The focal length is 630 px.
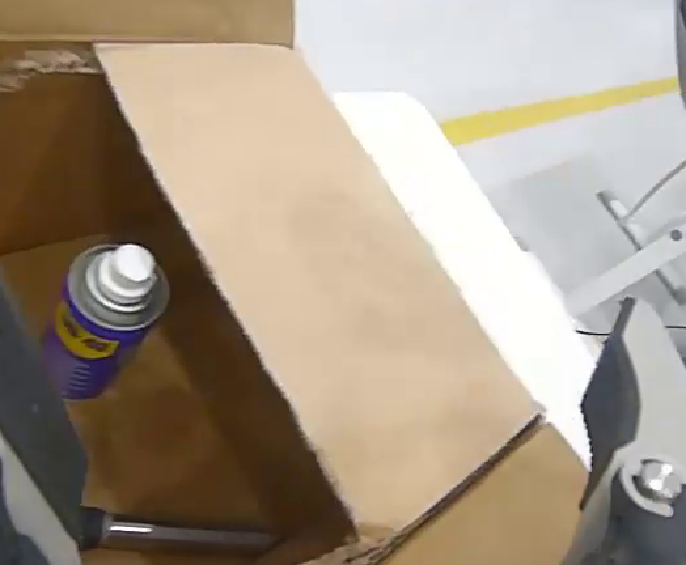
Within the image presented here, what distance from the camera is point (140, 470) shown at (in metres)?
0.334

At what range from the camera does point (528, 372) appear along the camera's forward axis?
22.53 inches

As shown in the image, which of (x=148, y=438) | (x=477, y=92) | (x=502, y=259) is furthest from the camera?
(x=477, y=92)

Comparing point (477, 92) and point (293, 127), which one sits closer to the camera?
point (293, 127)

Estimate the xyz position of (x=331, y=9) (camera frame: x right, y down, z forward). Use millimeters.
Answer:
(-35, -895, 2023)

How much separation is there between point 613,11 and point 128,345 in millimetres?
4155

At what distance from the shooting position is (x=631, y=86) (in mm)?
3179

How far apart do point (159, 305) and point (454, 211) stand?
417 mm

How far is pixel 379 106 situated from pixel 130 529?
1.575ft

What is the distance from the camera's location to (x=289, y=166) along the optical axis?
11.26 inches

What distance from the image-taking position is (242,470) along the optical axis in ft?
1.206

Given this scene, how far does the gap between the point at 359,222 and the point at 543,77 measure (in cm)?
262.8

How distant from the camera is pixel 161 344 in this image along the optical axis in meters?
0.378

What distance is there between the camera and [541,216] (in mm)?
2036

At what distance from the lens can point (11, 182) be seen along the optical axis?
30.0cm

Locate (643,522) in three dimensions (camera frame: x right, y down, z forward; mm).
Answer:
(38, 30, 80)

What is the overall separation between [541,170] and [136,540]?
6.951 ft

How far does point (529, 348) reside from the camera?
0.594 meters

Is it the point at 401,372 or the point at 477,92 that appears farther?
the point at 477,92

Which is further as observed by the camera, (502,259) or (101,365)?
(502,259)

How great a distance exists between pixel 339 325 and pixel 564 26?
3.344m

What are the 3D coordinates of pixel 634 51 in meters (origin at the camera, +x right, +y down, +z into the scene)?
(1.632, -1.299, 3.519)

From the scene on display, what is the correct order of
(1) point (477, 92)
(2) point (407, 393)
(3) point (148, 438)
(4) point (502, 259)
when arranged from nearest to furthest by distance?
(2) point (407, 393)
(3) point (148, 438)
(4) point (502, 259)
(1) point (477, 92)
